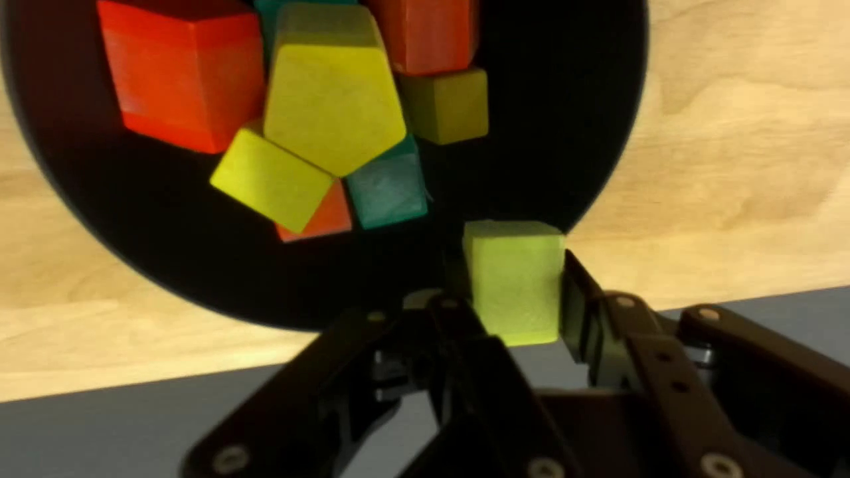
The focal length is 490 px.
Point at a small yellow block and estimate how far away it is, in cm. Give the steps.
Position in the image: (268, 180)
Opposite edges: (226, 151), (316, 209)
Apparent size = √((316 - 226)² + (209 - 151)²) = 107 px
True size ≈ 2.8 cm
Depth = focal length · true size / apparent size = 490 · 2.8 / 107 = 12.8 cm
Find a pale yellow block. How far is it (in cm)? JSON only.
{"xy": [515, 271], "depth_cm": 15.2}
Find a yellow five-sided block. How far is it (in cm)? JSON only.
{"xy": [336, 109], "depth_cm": 12.6}
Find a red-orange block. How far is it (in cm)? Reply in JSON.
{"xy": [189, 79], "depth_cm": 13.8}
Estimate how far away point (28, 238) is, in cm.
21.1
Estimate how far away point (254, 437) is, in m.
0.08
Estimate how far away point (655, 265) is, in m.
0.31
